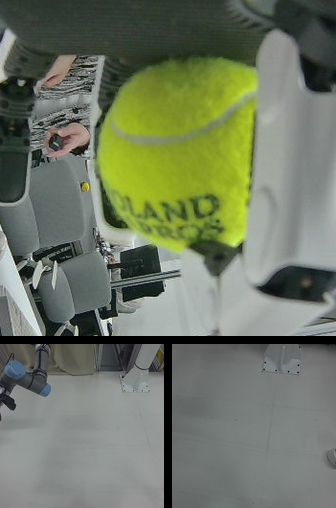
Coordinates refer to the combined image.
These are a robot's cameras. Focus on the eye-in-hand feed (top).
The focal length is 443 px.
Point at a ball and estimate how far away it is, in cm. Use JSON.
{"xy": [176, 158], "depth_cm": 11.0}
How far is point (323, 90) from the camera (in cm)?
7.5
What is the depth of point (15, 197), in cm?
20.0
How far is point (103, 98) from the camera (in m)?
0.157
